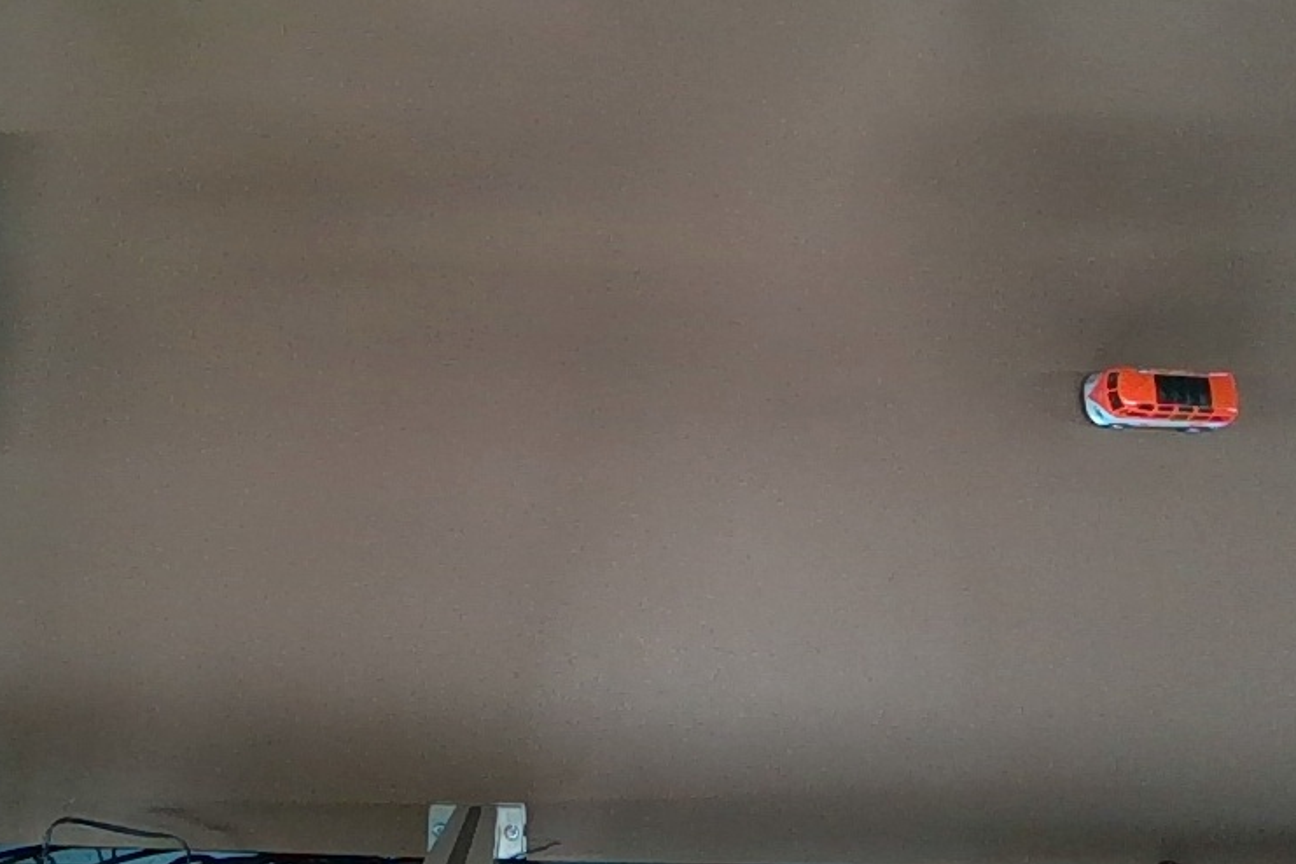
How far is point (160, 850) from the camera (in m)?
0.947
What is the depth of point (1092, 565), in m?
1.032
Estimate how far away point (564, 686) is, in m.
0.998
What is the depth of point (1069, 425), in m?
1.071
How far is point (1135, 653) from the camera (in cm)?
100.9
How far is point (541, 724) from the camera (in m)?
0.989
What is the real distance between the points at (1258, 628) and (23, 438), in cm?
113.6
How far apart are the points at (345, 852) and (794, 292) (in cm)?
65.1
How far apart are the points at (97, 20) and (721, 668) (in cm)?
90.7
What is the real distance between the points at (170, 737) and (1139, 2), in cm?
121.4
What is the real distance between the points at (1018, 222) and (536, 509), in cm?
56.2
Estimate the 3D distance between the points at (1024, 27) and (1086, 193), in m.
0.198
